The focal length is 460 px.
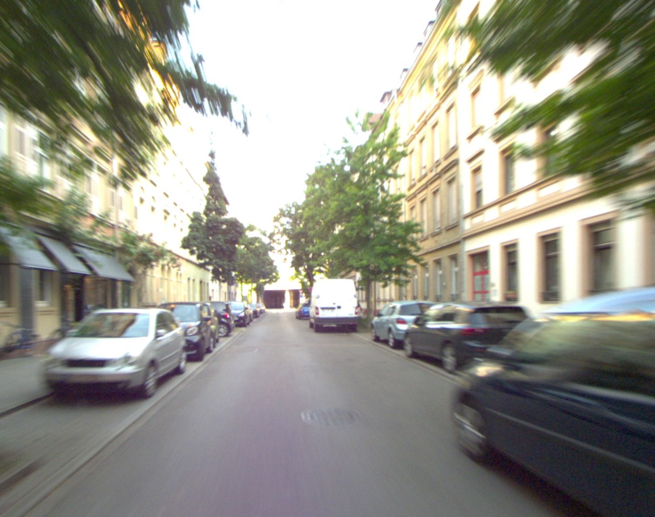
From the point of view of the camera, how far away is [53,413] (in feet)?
20.5

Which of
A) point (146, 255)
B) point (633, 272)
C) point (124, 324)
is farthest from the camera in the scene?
point (146, 255)

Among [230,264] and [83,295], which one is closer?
[83,295]

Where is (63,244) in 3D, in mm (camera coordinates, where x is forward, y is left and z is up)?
(13294, 8280, 460)

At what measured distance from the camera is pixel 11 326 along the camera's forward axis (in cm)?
1040

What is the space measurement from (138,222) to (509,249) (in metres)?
15.7

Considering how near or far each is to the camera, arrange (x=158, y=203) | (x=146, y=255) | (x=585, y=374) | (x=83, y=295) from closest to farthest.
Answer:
(x=585, y=374) → (x=83, y=295) → (x=146, y=255) → (x=158, y=203)

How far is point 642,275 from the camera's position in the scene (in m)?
11.5

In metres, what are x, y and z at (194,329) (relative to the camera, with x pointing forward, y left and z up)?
(11.31, 3.50, -1.84)

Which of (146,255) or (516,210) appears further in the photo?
(146,255)

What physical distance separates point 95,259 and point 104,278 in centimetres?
157

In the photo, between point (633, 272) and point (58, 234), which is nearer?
point (633, 272)

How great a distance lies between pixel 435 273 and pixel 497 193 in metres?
7.49

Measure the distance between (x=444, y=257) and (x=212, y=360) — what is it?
1461 centimetres

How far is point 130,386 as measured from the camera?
626 cm

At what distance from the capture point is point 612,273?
13586 mm

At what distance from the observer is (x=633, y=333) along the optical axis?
2.84m

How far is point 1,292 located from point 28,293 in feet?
2.52

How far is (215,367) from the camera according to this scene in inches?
434

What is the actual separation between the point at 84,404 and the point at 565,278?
516 inches

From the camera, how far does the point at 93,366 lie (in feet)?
20.4

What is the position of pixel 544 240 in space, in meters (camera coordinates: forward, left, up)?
(15.61, -6.57, 0.45)

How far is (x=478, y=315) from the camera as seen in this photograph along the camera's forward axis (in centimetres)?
933
